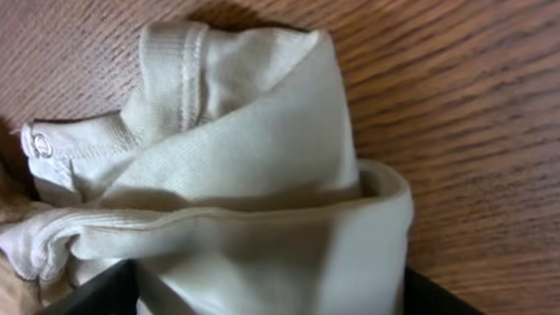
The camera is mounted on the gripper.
- Straight-line distance, the point at 95,294 to the point at 528,14 in m?
- They're about 0.107 meters apart.
- What's the distance from my viewpoint to the point at 528,14 in m?
- The point at 528,14 sits about 0.064 meters away.
- How far do you reckon the point at 456,65 is from the point at 215,75 in m?
- Best guess: 0.055 meters.
- Guess how far the point at 180,16 is from the lens. (Unit: m)
- Somewhere near 0.085 meters.
- What's the depth to the point at 158,135 in m?
- About 0.090 meters from the camera.
- depth of the point at 215,75
(Unit: m)
- I'd say 0.079 meters.
- Depth to the point at 456,65, please. (Unit: m)
- About 0.071 meters from the camera.
- Does the point at 95,294 fall at a range of less than 0.04 meters from the camera? True or false?
- false
